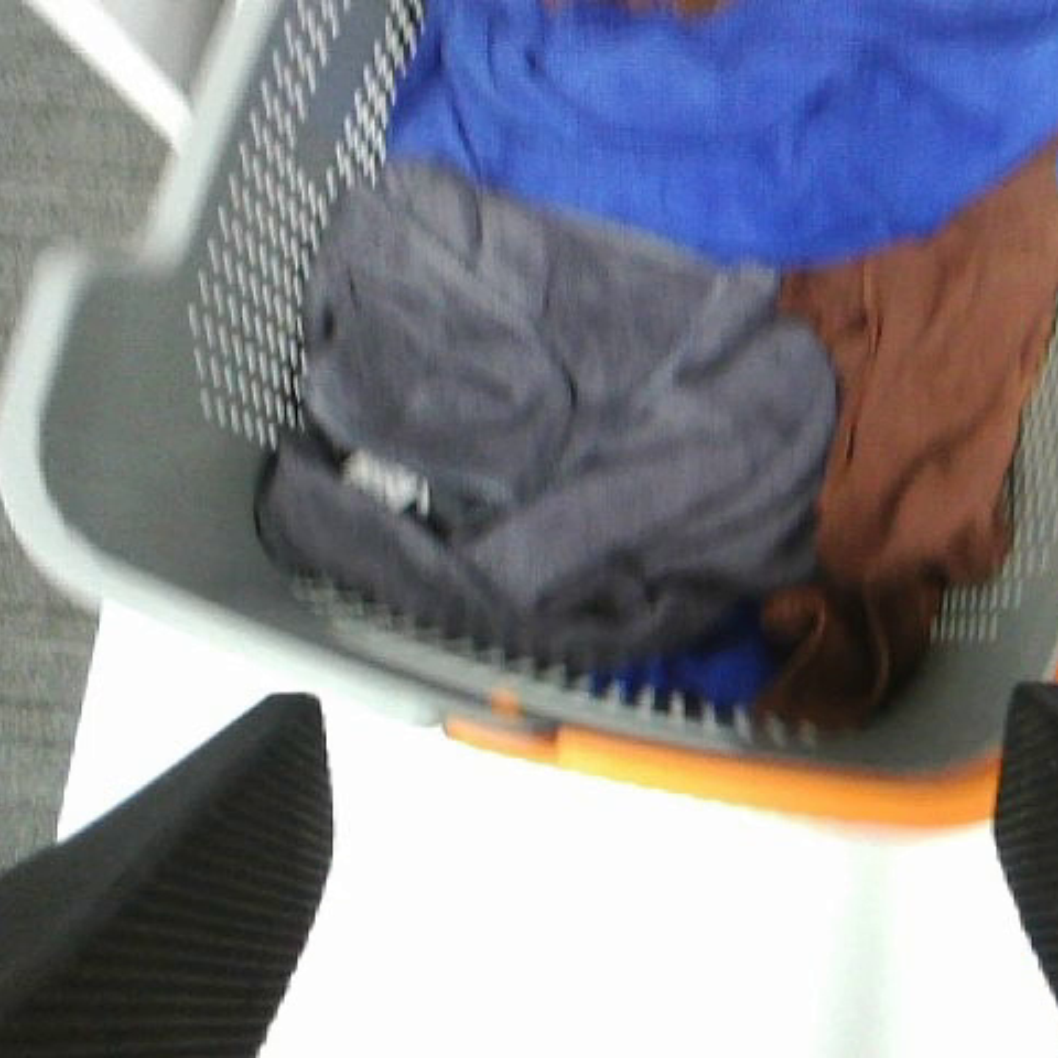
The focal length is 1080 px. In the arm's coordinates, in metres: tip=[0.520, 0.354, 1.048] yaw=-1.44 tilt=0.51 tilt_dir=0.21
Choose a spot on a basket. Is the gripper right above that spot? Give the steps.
Basket: pixel (146, 406)
Going straight down, the gripper lands at: (678, 680)
Gap right in the image ≈ -0.143 m
Gap up in the image ≈ 0.073 m
Image right, in the arm's axes = (cos(yaw), sin(yaw)) = (cos(-1.44), sin(-1.44)) = (0.130, -0.991)
Image up, in the arm's axes = (-sin(yaw), cos(yaw)) = (0.991, 0.130)
Move = gap right × image right + gap up × image up = -0.143 × (0.130, -0.991) + 0.073 × (0.991, 0.130) = (0.054, 0.151) m
Target = tip + move = (0.520, 0.354) + (0.054, 0.151) = (0.574, 0.505) m
Distance to move = √(0.054² + 0.151²) = 0.160 m
Lined up (within 0.02 m)? 0.160 ≥ 0.02, so no
